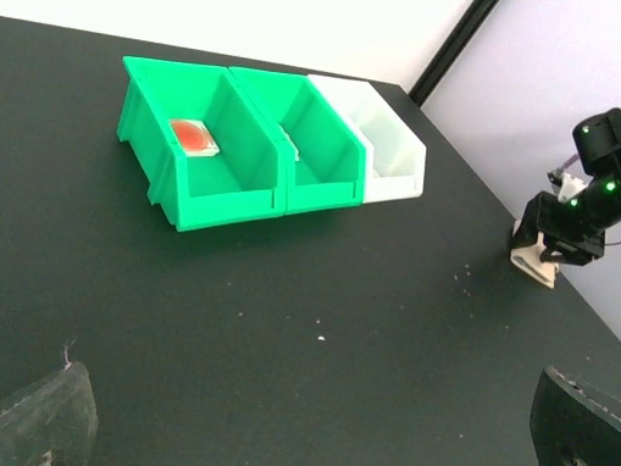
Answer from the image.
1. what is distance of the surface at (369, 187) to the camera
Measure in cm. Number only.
57.7
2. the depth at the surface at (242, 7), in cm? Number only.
69.9
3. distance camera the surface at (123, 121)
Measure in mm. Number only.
477
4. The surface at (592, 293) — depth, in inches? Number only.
30.8
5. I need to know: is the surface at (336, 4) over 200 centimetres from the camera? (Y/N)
N.
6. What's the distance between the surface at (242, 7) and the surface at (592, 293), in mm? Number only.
716
